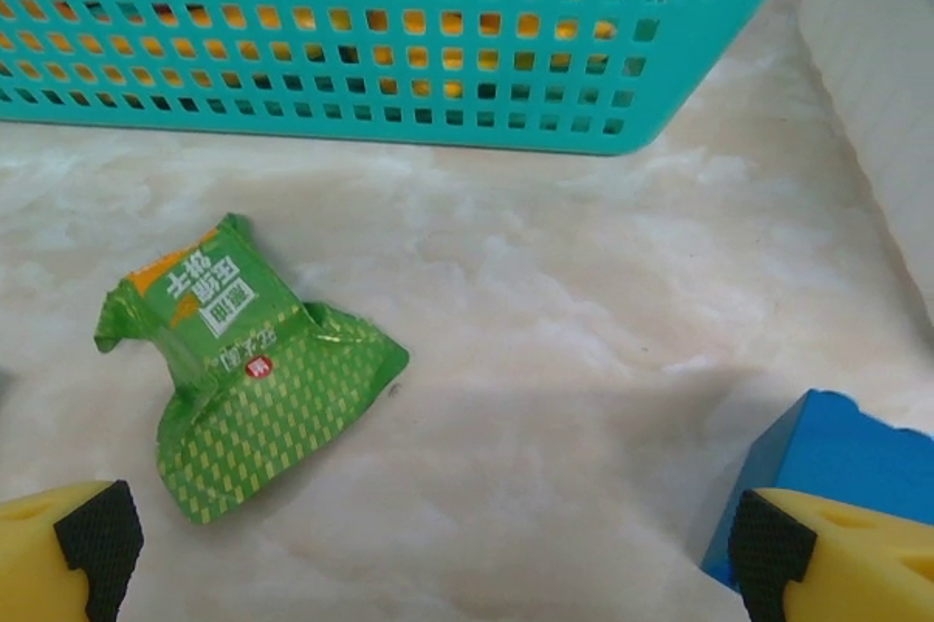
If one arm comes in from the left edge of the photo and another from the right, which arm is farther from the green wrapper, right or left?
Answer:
Right.
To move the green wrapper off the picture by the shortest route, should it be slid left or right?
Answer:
Left.
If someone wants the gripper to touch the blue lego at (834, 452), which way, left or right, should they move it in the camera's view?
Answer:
Right.
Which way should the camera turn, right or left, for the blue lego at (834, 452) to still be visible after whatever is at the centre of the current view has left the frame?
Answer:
Right.
